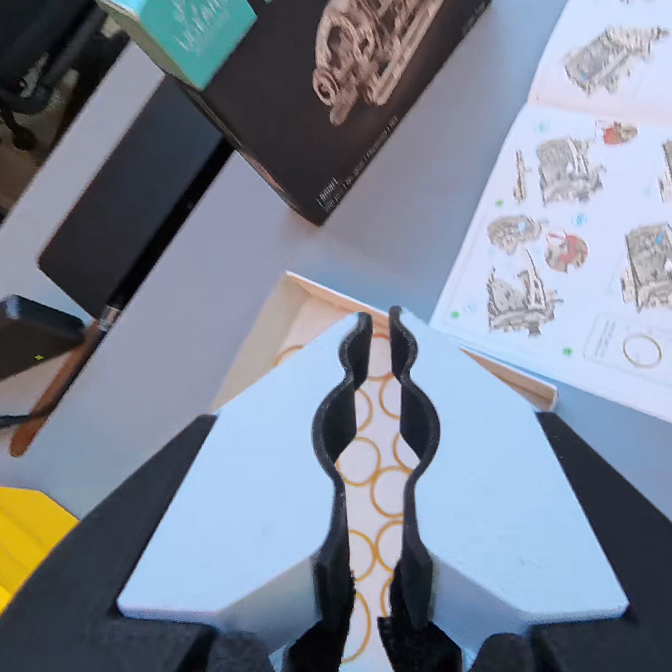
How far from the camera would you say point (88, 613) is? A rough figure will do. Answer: It's 7 centimetres away.
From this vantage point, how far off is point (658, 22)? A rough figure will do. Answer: The depth is 30 centimetres.
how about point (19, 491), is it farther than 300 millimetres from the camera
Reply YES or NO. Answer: YES
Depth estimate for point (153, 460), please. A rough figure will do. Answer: About 9 centimetres.
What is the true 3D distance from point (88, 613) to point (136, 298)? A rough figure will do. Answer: roughly 36 centimetres
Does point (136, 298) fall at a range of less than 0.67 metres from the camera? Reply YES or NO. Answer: YES
